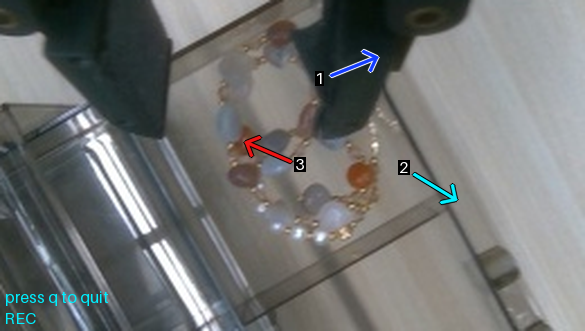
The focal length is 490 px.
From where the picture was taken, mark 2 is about 22.2 centimeters away.
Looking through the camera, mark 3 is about 14.7 centimeters away.
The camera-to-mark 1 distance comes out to 7.3 centimeters.
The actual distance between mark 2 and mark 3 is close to 11.7 centimeters.
